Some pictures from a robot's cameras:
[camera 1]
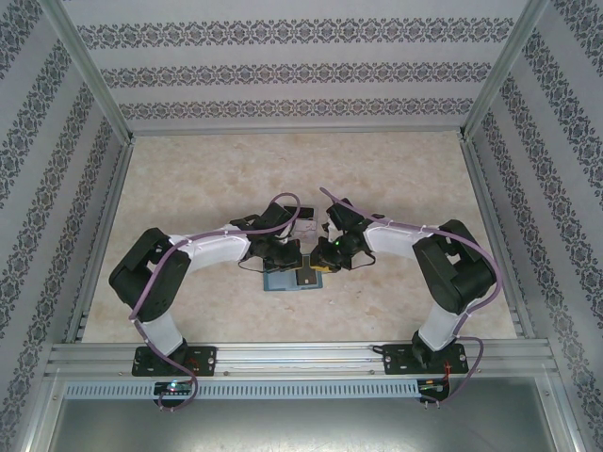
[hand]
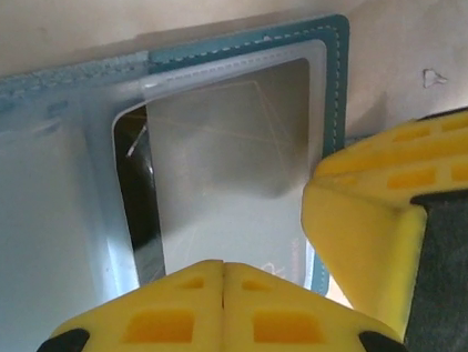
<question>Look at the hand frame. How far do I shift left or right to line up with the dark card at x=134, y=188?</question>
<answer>2.0 cm to the left.</answer>
